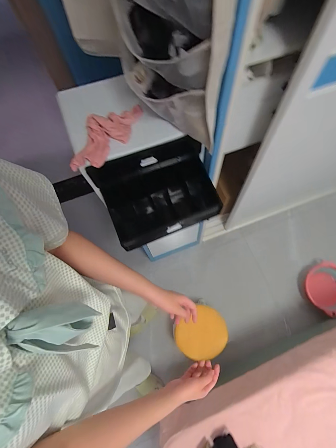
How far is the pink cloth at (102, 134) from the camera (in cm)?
57.1
